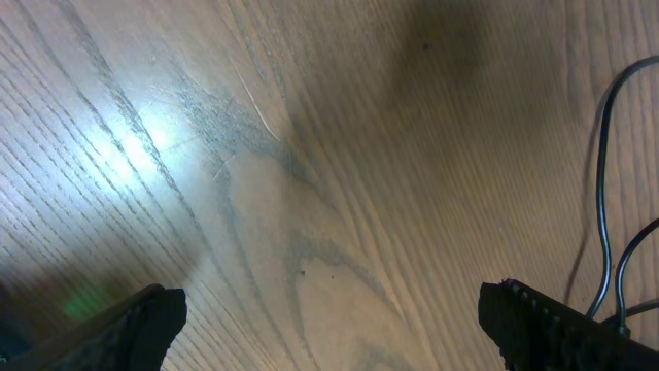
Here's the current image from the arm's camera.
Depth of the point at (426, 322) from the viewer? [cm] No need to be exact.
Estimated at 26 centimeters.
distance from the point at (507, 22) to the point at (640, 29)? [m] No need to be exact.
I get 0.10 meters.
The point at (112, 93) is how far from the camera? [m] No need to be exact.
It's 0.18 meters away.
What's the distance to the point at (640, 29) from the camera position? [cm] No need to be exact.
23 centimeters or so.
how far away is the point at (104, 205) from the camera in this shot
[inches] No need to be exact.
8 inches from the camera.
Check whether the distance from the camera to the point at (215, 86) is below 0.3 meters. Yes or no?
yes
